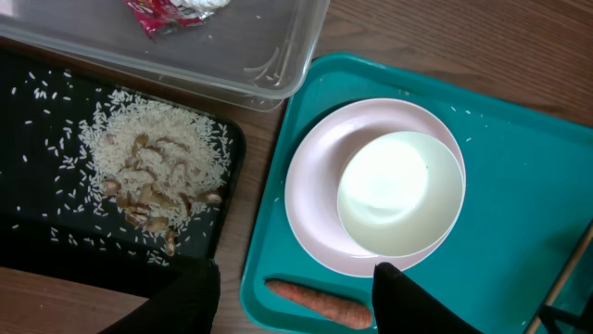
If the black tray at (109, 269) must leave the photo by the nearest side, which way does it travel, right or left?
Left
If the gripper's shell got scuffed by the carrot, which side, right or left in the camera's view, would the scuff least likely be on?
Left
To find the black tray at (109, 269) in a copy of this photo rotated 180 degrees, should you look on the left or right?
Right
